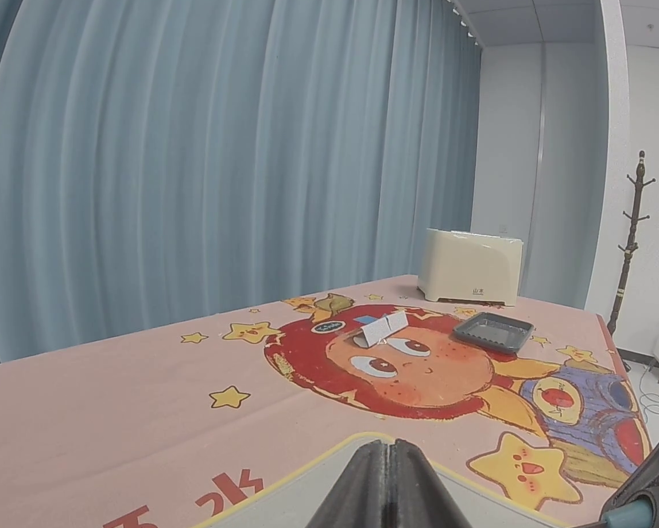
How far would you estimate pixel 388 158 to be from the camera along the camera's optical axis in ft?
5.310

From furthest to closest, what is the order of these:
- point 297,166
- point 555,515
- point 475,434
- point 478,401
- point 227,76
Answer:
point 297,166 > point 227,76 > point 478,401 > point 475,434 > point 555,515

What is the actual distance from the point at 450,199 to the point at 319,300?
204.9 centimetres

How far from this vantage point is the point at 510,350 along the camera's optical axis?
0.356 metres

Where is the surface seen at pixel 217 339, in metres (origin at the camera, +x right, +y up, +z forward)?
(-0.153, -0.100, 0.393)

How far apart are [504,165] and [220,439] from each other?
298.8 cm

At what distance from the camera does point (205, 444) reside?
196 millimetres

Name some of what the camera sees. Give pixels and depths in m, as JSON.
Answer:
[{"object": "coat stand", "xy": [632, 242], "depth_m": 1.646}, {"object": "dark grey plate", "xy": [495, 330], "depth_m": 0.430}, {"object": "cream toaster", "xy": [472, 268], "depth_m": 0.610}]

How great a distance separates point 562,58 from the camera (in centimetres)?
191.1

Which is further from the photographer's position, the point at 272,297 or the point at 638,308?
the point at 638,308

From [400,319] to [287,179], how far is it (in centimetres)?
88.0

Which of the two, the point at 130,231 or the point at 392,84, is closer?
the point at 130,231

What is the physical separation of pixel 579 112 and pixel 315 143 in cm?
240.6

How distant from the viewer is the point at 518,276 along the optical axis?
605 millimetres

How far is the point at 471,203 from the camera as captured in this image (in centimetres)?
267.1

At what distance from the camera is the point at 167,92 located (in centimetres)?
78.7

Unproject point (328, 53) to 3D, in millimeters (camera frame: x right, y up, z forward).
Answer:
(-33, 921, 1177)

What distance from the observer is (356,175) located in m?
1.459
